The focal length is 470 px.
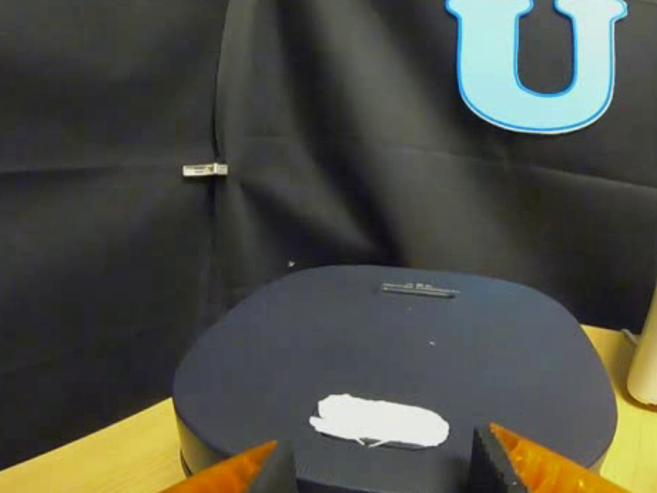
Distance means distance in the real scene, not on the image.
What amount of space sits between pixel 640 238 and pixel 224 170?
0.860 m

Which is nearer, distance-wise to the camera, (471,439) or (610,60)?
(471,439)

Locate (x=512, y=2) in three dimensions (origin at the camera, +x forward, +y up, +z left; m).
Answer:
(0.665, 0.508, -0.318)

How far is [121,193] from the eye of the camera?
819 mm

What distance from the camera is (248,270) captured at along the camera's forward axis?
3.404 feet

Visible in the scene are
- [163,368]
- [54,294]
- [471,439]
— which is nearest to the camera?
[471,439]

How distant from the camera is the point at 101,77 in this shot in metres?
0.725

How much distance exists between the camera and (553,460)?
0.371ft

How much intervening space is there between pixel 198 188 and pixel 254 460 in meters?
0.923

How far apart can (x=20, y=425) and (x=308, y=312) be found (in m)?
0.766

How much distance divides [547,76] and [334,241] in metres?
0.543

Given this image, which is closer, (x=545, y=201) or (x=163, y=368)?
(x=545, y=201)

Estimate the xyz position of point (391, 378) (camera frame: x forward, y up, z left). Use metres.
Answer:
(0.206, -0.071, -0.029)

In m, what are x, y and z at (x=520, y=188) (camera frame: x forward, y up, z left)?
(0.734, 0.115, -0.332)

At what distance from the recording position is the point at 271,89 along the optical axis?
94.9 centimetres

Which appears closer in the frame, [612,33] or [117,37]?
[612,33]

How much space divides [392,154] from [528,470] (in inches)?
29.48

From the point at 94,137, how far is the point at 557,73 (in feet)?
2.747

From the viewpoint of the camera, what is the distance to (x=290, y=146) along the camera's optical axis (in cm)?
93.7

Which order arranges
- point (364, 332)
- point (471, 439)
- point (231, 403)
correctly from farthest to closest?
point (364, 332)
point (231, 403)
point (471, 439)

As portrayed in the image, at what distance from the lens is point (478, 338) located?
240 millimetres

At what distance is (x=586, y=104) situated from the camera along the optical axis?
646 mm

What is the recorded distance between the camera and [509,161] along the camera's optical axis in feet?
2.412
